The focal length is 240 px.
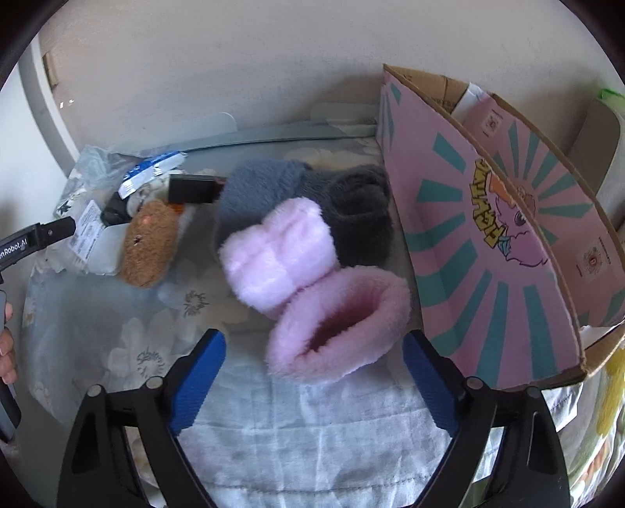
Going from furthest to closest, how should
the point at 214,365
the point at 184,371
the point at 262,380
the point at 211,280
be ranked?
1. the point at 211,280
2. the point at 262,380
3. the point at 214,365
4. the point at 184,371

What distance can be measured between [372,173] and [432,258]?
72 millimetres

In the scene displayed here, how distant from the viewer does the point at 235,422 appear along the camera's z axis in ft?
0.38

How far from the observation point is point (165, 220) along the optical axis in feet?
0.46

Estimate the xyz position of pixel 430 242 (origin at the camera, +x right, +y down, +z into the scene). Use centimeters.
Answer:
(8.6, -1.5, 15.9)

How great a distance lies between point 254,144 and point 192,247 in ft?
0.52

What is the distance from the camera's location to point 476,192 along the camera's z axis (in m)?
0.10

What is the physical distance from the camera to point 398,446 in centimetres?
10.7

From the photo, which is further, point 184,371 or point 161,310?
point 161,310

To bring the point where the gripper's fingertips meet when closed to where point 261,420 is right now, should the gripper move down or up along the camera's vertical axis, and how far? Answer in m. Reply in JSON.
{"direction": "down", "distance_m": 0.057}

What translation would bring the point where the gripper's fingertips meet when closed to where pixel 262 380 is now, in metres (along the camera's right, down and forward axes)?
(-0.031, 0.034, 0.003)

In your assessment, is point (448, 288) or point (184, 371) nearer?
point (184, 371)

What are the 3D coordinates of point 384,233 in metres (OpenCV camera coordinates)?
(0.047, -0.019, 0.147)

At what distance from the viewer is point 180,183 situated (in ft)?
0.50

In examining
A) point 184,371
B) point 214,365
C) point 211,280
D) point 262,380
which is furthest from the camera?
point 211,280

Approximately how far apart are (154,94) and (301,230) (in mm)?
319

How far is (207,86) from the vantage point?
0.22m

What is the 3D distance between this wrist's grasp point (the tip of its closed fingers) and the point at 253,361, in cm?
4.5

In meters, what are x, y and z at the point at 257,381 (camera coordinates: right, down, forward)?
(-0.033, 0.072, 0.132)

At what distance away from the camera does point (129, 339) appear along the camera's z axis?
0.14m

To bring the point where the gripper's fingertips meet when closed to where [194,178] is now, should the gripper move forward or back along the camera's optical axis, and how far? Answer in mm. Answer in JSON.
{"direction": "forward", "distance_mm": 28}

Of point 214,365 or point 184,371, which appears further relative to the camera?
point 214,365

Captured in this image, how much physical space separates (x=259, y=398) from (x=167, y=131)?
1.129 ft

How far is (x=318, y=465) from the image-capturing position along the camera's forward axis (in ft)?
0.34

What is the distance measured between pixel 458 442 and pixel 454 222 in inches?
4.76

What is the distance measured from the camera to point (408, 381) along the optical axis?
0.426 ft

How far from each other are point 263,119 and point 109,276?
257mm
